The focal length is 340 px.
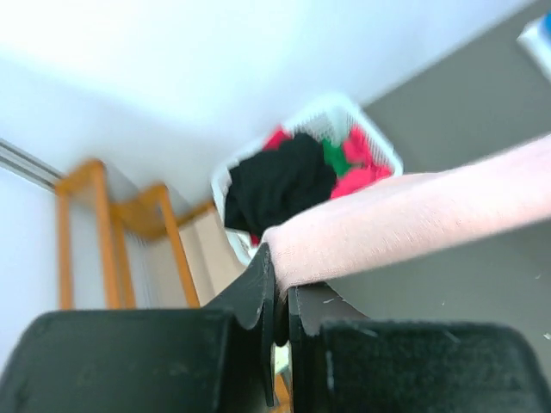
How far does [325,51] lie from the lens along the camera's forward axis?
0.670 metres

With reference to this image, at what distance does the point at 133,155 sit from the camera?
2.233 feet

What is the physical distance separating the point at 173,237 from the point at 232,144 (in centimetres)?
24.8

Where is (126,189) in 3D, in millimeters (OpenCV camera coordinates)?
(-338, -38, 740)

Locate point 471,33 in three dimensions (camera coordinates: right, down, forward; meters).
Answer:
(0.449, -0.409, 0.780)

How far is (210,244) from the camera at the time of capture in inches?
29.72

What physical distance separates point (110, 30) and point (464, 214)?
0.577 meters

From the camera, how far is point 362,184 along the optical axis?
0.582 m

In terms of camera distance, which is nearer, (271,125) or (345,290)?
(345,290)

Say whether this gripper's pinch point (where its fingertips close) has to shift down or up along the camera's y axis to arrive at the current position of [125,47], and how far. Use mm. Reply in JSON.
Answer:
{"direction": "up", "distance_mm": 272}

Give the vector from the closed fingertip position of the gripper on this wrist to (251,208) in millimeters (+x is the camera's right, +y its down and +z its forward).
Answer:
(-47, -17, 400)

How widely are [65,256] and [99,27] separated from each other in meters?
0.359

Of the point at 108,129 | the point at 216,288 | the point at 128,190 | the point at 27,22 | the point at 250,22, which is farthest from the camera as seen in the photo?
the point at 128,190

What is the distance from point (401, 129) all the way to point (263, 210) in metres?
0.410

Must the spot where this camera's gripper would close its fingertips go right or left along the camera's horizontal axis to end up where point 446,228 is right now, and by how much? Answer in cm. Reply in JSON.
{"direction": "right", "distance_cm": 4.9}

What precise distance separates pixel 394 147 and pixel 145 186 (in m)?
0.562

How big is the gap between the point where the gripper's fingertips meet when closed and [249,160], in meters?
0.416

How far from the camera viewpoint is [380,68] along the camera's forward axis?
0.757 m

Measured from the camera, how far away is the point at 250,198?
54.1 cm

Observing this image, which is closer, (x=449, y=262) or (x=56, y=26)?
(x=56, y=26)

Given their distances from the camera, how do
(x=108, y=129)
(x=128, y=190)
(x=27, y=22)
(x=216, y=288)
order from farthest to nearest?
(x=128, y=190), (x=216, y=288), (x=108, y=129), (x=27, y=22)

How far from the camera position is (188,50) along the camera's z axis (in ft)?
1.865

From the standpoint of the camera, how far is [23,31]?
1.526ft

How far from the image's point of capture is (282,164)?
0.532 metres

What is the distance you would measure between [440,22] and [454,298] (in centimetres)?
58.2

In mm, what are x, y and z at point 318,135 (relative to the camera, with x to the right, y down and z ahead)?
(90, -164, 772)

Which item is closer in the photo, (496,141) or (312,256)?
(312,256)
